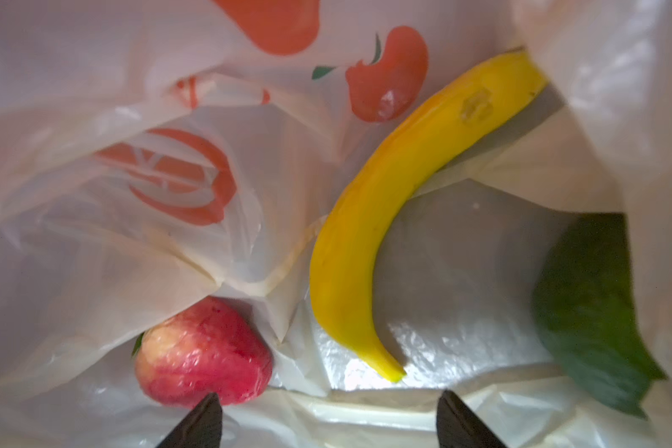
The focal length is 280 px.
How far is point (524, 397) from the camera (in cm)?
13.7
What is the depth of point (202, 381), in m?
0.14
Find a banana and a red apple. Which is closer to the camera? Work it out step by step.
Banana: pixel (445, 113), depth ≈ 11.1 cm
Red apple: pixel (200, 354), depth ≈ 13.5 cm
Comparison: 11.1 < 13.5
Answer: banana
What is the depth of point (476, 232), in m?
0.14
